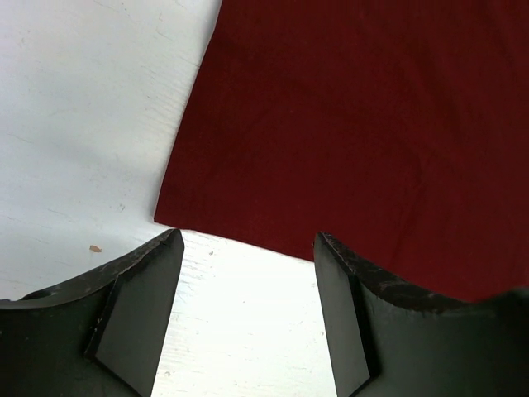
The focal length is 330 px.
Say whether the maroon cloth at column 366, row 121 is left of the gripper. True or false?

False.

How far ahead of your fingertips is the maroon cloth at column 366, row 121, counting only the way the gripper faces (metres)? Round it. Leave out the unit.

0.11

